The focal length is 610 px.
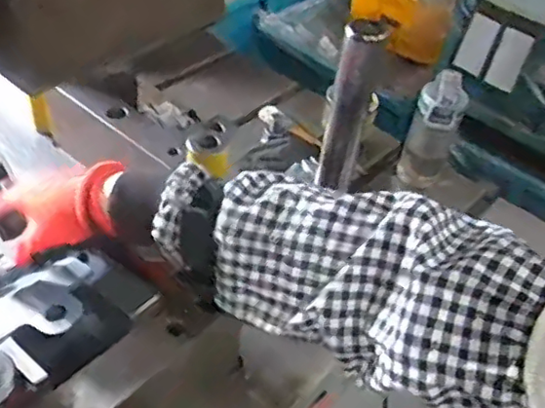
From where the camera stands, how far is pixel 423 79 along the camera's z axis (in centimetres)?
202.7

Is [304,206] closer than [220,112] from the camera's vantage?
Yes

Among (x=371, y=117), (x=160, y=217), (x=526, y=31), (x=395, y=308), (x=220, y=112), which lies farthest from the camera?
(x=526, y=31)

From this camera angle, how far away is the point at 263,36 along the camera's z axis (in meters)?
2.192

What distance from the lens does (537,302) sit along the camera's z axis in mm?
282

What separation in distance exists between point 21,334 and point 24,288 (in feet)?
0.158

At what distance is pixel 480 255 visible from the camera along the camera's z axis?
11.75 inches

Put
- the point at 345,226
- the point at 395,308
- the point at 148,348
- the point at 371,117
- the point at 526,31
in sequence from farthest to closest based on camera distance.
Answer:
the point at 526,31
the point at 371,117
the point at 148,348
the point at 345,226
the point at 395,308

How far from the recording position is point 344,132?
1.622 ft

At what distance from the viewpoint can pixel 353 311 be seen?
0.339 metres

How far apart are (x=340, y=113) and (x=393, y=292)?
0.199m

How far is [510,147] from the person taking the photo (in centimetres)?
177.2

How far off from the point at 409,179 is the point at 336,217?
2.200 ft

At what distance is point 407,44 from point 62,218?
6.218 feet

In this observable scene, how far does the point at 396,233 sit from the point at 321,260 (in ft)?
0.154

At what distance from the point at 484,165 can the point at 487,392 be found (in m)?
1.656

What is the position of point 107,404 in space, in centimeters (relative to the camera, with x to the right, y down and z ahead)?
(-11.3, 13.8, 41.2)

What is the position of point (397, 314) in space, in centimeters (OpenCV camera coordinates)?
(6.4, 5.7, 31.1)

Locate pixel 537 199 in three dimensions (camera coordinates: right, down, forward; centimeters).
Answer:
(79.7, -1.5, 182.9)

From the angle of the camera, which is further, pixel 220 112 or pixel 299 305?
pixel 220 112

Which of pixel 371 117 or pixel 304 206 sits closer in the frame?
pixel 304 206

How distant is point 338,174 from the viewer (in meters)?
0.521

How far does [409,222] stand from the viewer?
328 millimetres
